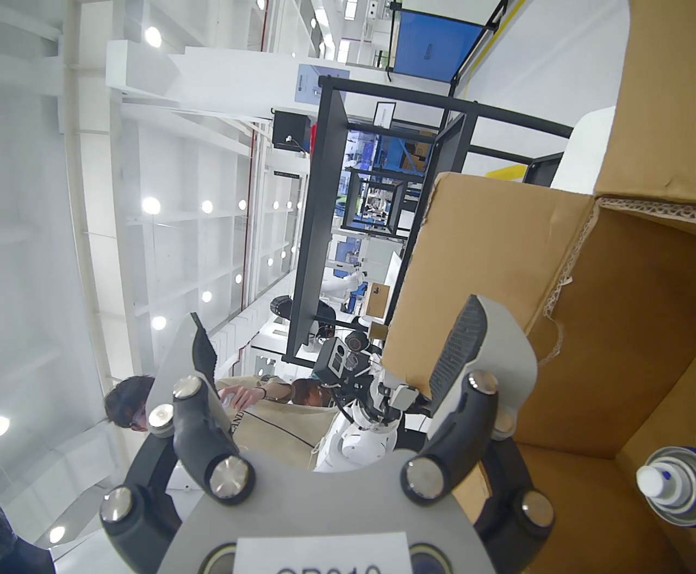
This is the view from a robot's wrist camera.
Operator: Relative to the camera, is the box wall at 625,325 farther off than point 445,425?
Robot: yep
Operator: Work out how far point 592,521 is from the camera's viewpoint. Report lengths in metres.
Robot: Approximately 0.184 m.
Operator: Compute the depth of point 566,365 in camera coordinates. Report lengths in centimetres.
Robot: Depth: 20.6 cm.
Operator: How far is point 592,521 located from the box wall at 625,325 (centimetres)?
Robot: Roughly 15.6 cm.
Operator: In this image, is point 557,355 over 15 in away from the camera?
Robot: nope
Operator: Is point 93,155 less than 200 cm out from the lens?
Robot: nope
